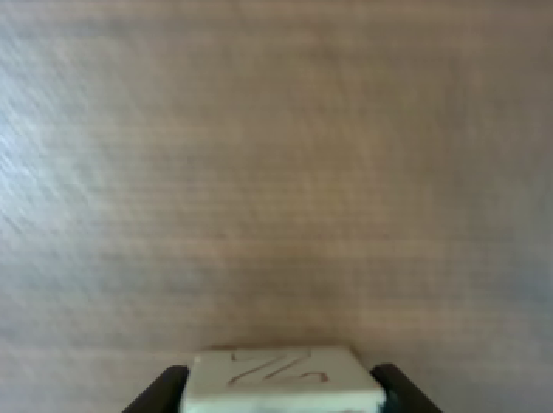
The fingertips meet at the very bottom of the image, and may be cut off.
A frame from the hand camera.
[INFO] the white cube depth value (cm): 7.7
